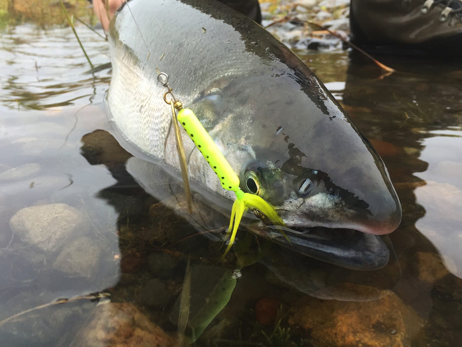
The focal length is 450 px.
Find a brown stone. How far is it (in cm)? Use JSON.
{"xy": [102, 148], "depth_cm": 54.8}
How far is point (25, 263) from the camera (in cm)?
36.4
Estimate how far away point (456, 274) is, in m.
0.34
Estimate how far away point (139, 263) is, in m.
0.36
